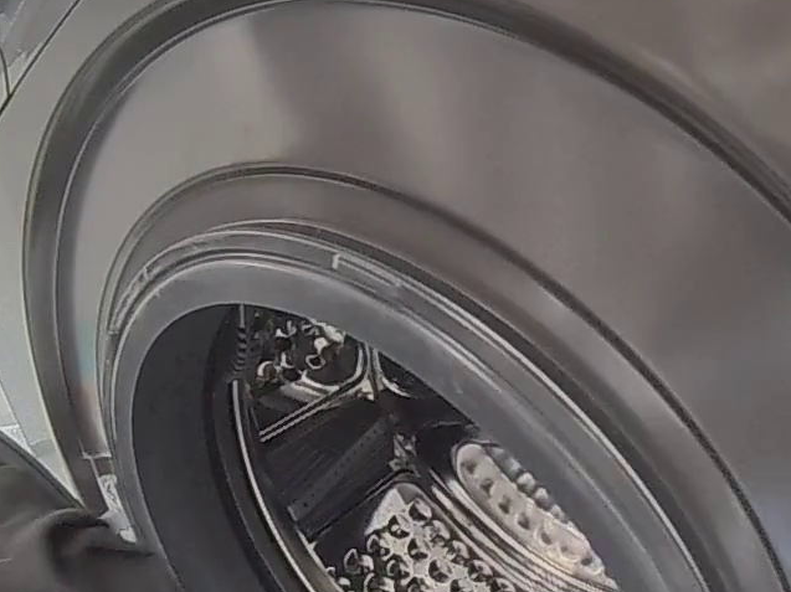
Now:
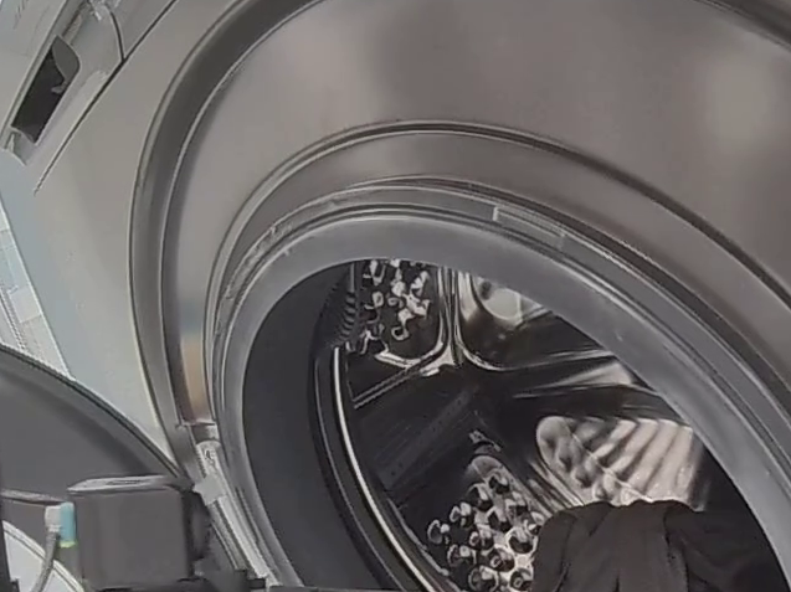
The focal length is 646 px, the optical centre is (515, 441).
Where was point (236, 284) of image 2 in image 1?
[117, 322]
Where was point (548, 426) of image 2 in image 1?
[467, 454]
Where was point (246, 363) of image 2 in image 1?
[133, 399]
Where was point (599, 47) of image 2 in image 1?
[428, 92]
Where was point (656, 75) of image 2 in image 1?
[483, 120]
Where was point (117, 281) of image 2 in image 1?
[16, 313]
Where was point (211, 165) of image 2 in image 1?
[92, 203]
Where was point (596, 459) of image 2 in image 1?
[517, 488]
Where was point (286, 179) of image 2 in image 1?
[158, 219]
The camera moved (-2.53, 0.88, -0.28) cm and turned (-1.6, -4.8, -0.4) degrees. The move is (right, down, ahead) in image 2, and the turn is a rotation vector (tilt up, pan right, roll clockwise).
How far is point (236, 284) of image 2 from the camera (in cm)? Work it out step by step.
In image 1: (117, 322)
Lens distortion: too large to triangulate
Depth by eye: about 25.0 cm
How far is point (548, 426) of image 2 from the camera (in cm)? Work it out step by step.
In image 1: (467, 454)
Lens distortion: small
With the camera's turn undone = (467, 454) rotated by (1.6, 4.8, 0.4) degrees = (521, 436)
Shift in x = 521 - 548 = -27 px
Pixels from centre = 521 - 515 = 6 px
Depth = (focal length * move right - pixels from centre * move ahead) / shift = (646 * (-2.53) - 6 * (-0.28)) / (-27) = (-1634.38 - (-1.68)) / (-27) = -1632.7 / (-27) = 60.5 cm
